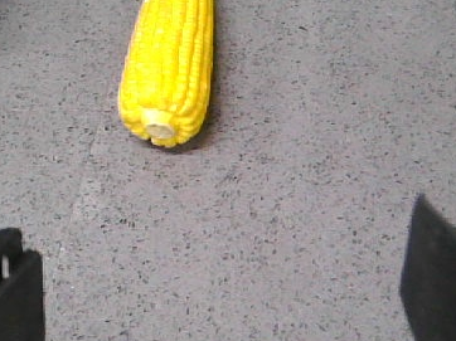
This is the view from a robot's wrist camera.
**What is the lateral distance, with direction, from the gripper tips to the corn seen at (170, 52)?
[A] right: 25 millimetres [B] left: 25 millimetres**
[B]

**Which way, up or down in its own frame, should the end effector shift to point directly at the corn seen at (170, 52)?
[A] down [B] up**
[A]

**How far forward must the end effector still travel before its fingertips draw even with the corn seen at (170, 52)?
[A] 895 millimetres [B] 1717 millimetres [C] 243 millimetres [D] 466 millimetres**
[C]

